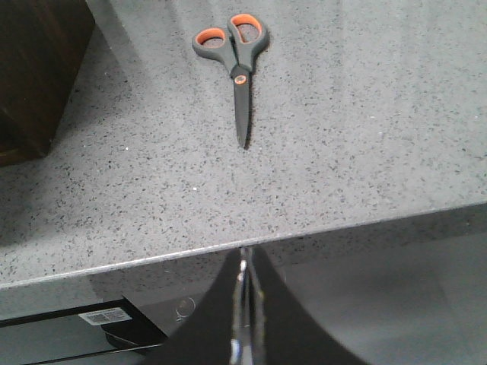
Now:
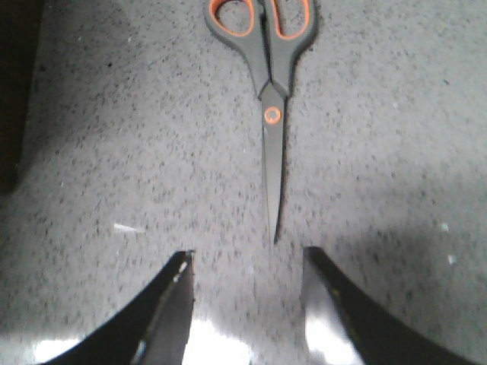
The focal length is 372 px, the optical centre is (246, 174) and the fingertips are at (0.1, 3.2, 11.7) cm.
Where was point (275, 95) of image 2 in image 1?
[241, 70]
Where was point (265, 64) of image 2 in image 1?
[234, 57]
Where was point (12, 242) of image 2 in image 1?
[40, 185]
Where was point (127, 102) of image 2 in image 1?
[137, 96]
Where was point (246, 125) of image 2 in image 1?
[223, 92]
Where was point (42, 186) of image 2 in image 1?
[68, 150]
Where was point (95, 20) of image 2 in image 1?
[117, 63]
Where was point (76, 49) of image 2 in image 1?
[102, 77]
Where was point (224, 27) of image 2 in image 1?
[206, 46]
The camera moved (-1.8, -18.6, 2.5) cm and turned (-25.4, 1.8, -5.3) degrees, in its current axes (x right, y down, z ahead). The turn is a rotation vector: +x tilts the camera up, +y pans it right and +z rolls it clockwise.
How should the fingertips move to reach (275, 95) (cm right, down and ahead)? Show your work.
Match in image 1: (241, 70)
Lens distortion: small
Without the rotation = (241, 70) rotated by (25.4, -1.8, 5.3) degrees = (248, -150)
Shift in y = -150 − 95 = -245 px
Pixels from centre = -150 − 174 = -324 px
Depth = (focal length × move down − pixels from centre × move ahead) / shift = (372 × (-18.6) − (-324) × 2.5) / (-245) = (-6919.2 − (-810)) / (-245) = -6109.2 / (-245) = 24.9 cm
Right of the camera = (x − centre x) × depth / focal length = (275 − 246) × 24.9 / 372 = 1.9 cm
Down from the camera = (y − centre y) × depth / focal length = (95 − 174) × 24.9 / 372 = -5.3 cm
From the fingertips = (right, down, depth) − fingertips = (1.9, -5.3, 24.9) − (0.1, 3.2, 11.7) = (1.8, -8.5, 13.2) cm
If I closed now, would that point be between the fingertips? no
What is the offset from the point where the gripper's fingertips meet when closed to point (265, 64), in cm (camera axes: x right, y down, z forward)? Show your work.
Match in image 1: (234, 57)
Lens distortion: small
Without the rotation = (234, 57) rotated by (25.4, -1.8, 5.3) degrees = (240, -173)
Shift in y = -173 − 64 = -237 px
Pixels from centre = -173 − 174 = -347 px
Depth = (focal length × move down − pixels from centre × move ahead) / shift = (372 × (-18.6) − (-347) × 2.5) / (-237) = (-6919.2 − (-867.5)) / (-237) = -6051.7 / (-237) = 25.5 cm
Right of the camera = (x − centre x) × depth / focal length = (265 − 246) × 25.5 / 372 = 1.3 cm
Down from the camera = (y − centre y) × depth / focal length = (64 − 174) × 25.5 / 372 = -7.5 cm
From the fingertips = (right, down, depth) − fingertips = (1.3, -7.5, 25.5) − (0.1, 3.2, 11.7) = (1.2, -10.7, 13.8) cm
If I closed now, would that point be between the fingertips? no
